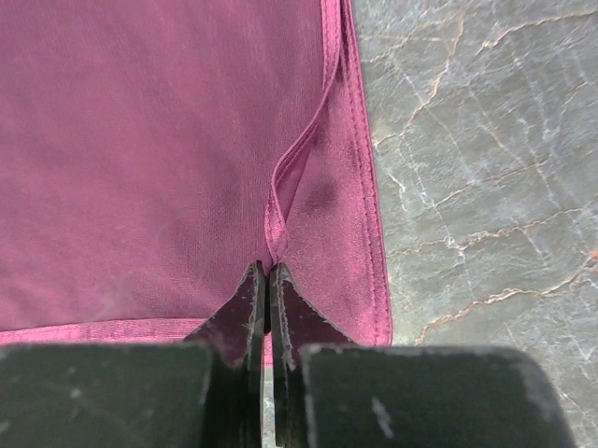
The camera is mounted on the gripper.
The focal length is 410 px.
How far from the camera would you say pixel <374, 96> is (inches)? Approximately 6.7 inches.
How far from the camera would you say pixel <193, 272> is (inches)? Approximately 7.2 inches.
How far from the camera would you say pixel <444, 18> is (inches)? Approximately 6.6 inches.
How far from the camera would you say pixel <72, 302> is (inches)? Approximately 7.4 inches.
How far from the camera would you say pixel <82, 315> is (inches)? Approximately 7.5 inches.
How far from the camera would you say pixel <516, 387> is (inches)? Approximately 1.3 inches.
